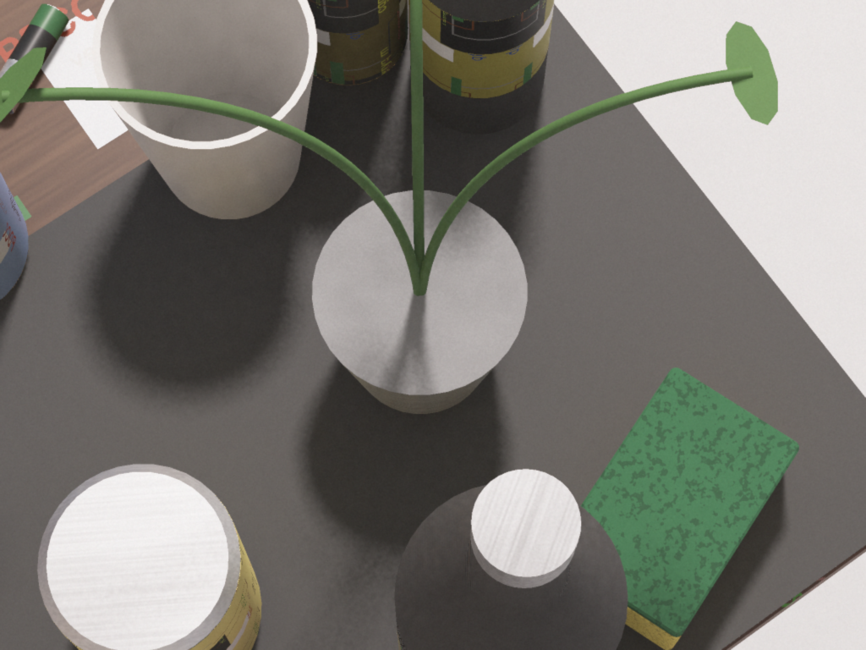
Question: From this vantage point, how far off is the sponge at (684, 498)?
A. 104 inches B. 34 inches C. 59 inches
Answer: B

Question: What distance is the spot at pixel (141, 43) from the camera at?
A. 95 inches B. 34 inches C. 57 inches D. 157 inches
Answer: B

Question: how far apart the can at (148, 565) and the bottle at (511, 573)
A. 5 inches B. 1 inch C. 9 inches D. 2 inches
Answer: C

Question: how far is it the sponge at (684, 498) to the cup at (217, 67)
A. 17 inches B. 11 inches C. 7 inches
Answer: B

